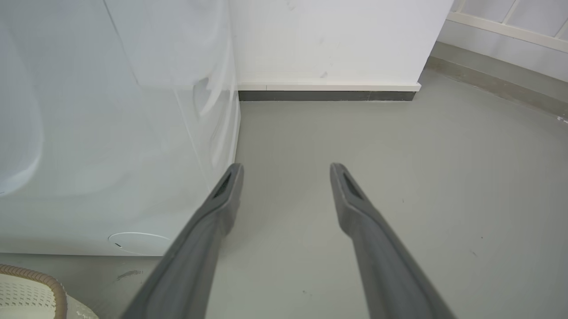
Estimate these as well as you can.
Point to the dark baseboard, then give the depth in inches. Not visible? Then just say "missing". 328,95, 33.0 inches
